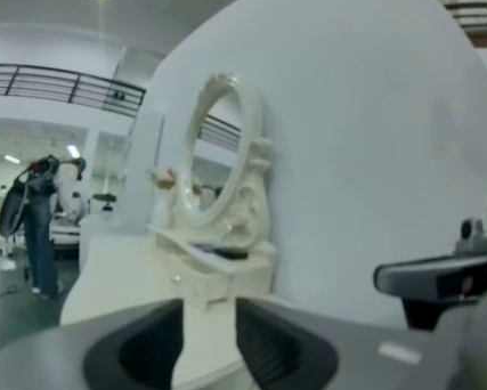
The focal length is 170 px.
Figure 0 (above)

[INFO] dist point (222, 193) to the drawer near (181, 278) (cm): 30.5
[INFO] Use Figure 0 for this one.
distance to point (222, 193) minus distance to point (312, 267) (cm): 16.6
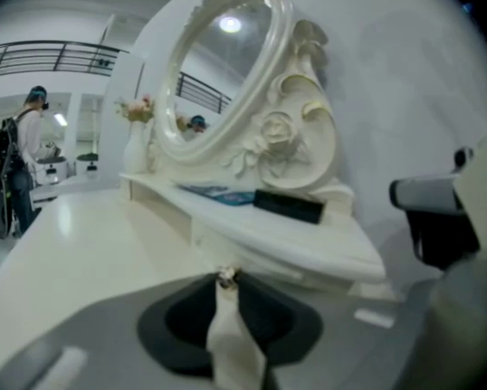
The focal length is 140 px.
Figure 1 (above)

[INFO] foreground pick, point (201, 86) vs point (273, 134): point (273, 134)
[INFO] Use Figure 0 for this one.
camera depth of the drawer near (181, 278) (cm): 31.8
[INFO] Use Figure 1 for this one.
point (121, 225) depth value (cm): 20.8
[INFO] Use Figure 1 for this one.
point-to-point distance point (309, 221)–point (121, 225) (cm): 31.8
